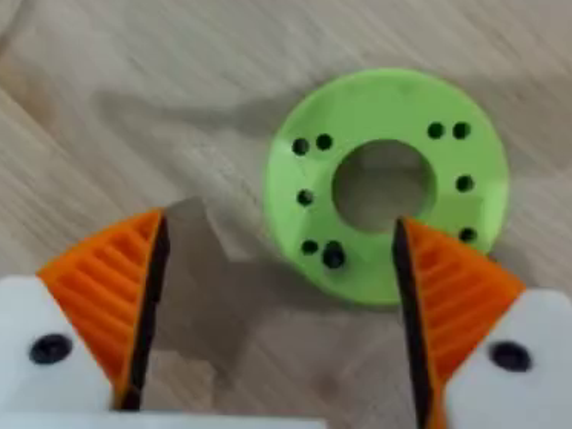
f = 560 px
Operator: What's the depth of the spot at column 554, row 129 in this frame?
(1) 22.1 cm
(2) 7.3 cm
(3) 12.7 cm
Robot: (1)
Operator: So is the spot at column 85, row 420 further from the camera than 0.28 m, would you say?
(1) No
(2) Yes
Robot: (1)
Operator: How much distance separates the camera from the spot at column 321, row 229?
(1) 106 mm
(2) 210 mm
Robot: (2)
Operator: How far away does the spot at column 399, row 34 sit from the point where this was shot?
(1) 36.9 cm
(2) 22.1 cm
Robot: (2)
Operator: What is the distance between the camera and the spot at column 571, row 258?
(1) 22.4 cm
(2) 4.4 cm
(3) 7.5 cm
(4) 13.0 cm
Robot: (1)
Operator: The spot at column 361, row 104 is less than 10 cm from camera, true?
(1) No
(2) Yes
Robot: (1)
